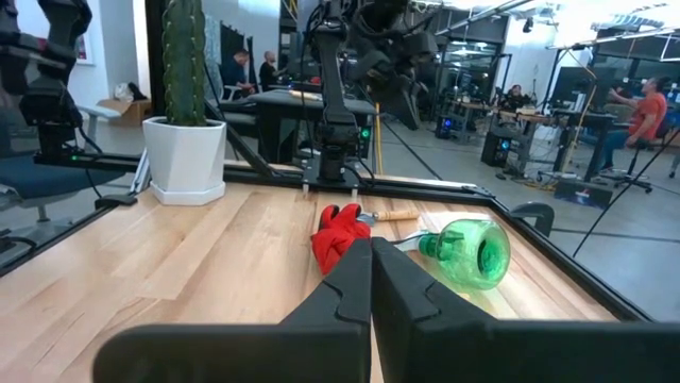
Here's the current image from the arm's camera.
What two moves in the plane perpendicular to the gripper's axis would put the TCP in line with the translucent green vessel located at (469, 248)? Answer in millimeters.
151 millimeters right, 155 millimeters down
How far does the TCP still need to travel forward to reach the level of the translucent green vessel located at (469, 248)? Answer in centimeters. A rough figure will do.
28 centimeters
